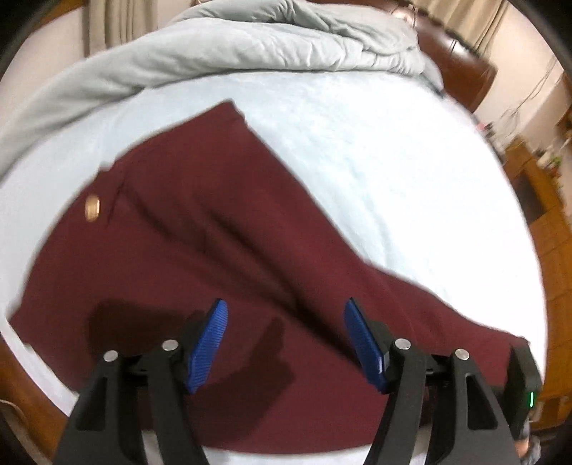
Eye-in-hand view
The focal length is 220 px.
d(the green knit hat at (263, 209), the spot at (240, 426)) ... Not found.
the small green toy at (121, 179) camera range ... Small green toy not found.
the pale blue sheet at (375, 150) camera depth ... 35.0 centimeters.
